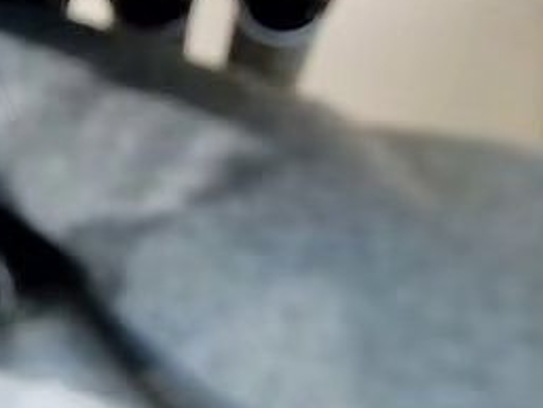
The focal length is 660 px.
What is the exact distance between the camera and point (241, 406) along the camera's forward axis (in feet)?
0.256

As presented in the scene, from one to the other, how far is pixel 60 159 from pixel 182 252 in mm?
19

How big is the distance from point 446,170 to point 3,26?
0.058 meters

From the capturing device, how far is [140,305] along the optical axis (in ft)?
0.262

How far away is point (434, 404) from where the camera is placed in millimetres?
79

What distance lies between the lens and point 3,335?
81 mm

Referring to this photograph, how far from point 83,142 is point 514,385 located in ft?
0.182

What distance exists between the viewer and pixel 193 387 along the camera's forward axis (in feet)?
0.259

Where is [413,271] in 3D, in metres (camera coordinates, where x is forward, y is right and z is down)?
(0.082, 0.015, 0.008)

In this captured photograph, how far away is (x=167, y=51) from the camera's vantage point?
0.285 feet

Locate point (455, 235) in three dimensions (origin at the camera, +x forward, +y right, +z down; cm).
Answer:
(8.5, 2.0, 0.4)

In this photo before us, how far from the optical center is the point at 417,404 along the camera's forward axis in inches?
3.08

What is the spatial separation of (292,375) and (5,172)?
0.139ft

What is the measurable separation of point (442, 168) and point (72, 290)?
0.048 metres

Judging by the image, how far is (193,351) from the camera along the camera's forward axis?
3.11 inches

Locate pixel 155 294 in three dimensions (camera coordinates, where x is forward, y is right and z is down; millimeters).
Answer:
(79, -14, 11)

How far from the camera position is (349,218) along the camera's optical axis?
82mm
